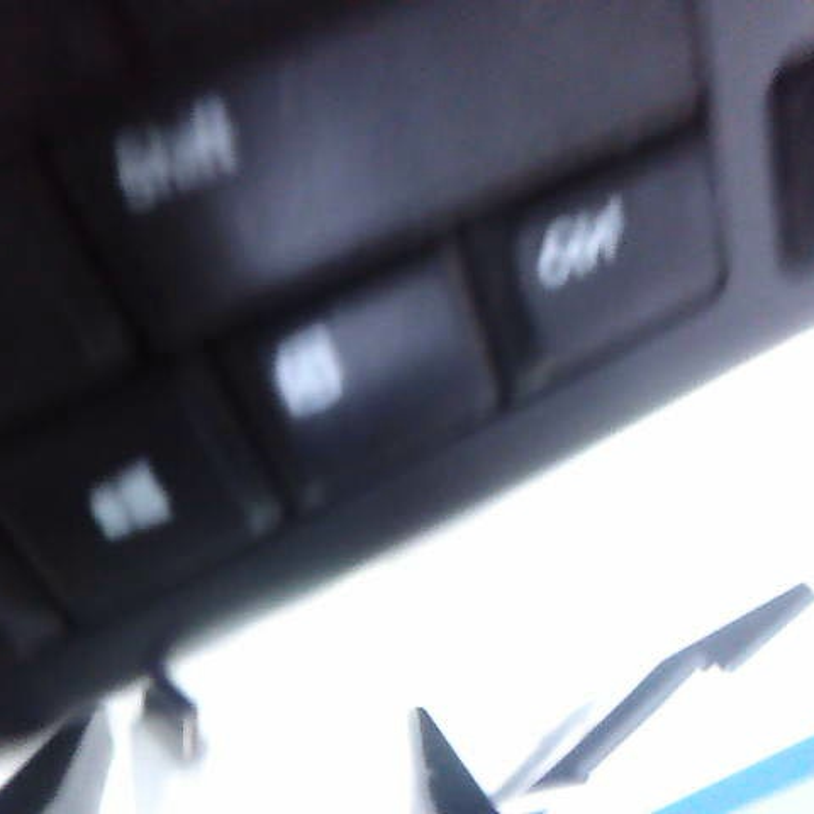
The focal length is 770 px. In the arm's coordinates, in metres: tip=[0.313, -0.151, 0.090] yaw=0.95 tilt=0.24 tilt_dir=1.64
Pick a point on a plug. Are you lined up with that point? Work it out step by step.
Plug: pixel (168, 714)
Going straight down, the gripper lands at: (247, 681)
Gap right in the image ≈ -0.010 m
Gap up in the image ≈ 0.000 m
Image right, in the arm's axes = (cos(yaw), sin(yaw)) = (cos(0.95), sin(0.95)) = (0.582, 0.813)
Image up, in the arm's axes = (-sin(yaw), cos(yaw)) = (-0.813, 0.582)
Move = gap right * image right + gap up * image up = -0.010 * (0.582, 0.813) + 0.000 * (-0.813, 0.582) = (-0.006, -0.008) m
Goal = tip + move = (0.313, -0.151) + (-0.006, -0.008) = (0.307, -0.159) m
Distance to move = sqrt((-0.006)^2 + (-0.008)^2) = 0.010 m
Lined up (within 0.02 m)? 0.010 < 0.02, so yes
